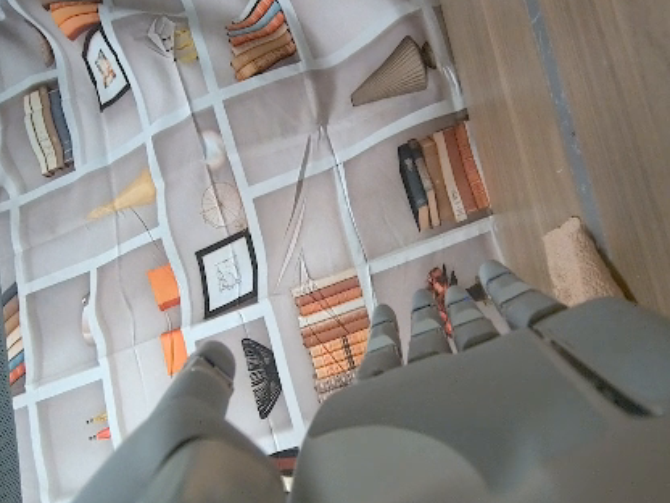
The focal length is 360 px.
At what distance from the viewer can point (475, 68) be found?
0.41 metres

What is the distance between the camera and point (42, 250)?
0.68 m

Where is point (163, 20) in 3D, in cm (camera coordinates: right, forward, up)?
(-28.4, 64.4, 35.5)

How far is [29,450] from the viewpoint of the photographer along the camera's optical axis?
2.090 ft

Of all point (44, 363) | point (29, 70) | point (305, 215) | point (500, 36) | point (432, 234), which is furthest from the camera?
point (29, 70)

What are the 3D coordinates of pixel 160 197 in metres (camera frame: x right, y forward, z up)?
(-0.280, 0.613, 0.079)

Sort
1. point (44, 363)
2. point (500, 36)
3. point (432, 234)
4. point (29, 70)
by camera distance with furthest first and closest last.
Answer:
point (29, 70)
point (44, 363)
point (432, 234)
point (500, 36)

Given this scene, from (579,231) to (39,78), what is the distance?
0.92 m

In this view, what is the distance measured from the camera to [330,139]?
56.8 cm

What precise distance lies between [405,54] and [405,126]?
0.332 feet

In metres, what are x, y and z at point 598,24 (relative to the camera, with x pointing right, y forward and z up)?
(0.138, 0.180, 0.109)

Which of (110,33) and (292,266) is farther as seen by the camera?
(110,33)

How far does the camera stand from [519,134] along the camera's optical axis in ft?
1.06

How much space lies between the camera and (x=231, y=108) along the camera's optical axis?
59.0 centimetres

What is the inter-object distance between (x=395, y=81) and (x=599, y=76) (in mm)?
384

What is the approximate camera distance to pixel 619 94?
17.3 cm

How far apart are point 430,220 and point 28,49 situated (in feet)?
2.72

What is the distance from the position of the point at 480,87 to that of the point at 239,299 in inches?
16.98

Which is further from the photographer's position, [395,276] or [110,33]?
[110,33]

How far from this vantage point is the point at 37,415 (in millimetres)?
642

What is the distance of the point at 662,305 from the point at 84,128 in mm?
844

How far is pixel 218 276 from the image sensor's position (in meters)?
0.59
